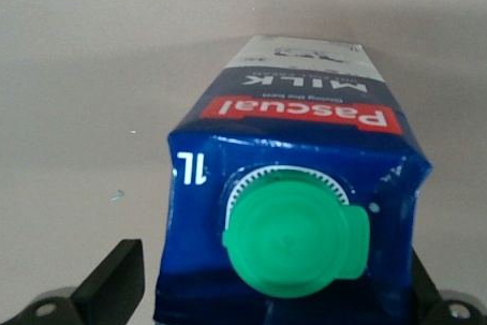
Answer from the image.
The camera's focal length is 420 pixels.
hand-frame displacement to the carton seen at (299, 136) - Right 0.5 inches, up 2.3 inches and back 2.0 inches
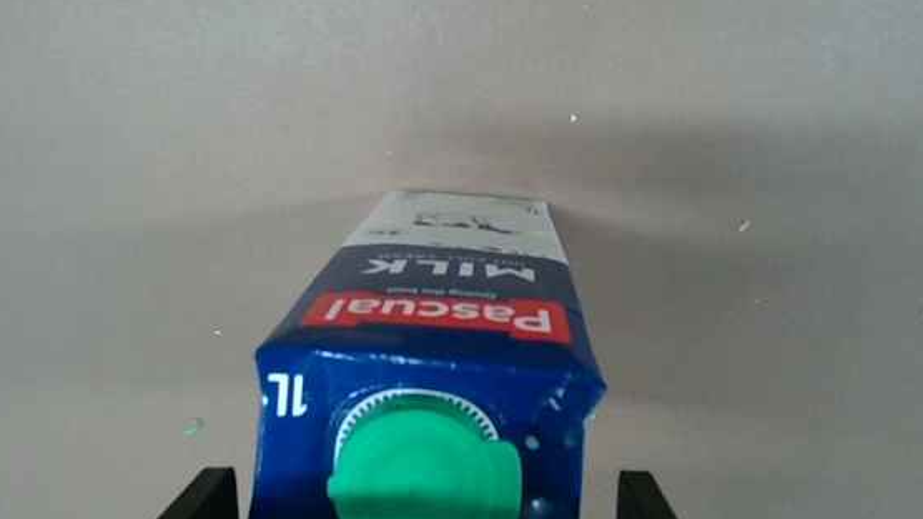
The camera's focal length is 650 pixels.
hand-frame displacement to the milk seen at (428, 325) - Right 0.1 inches, up 2.0 inches and back 0.9 inches
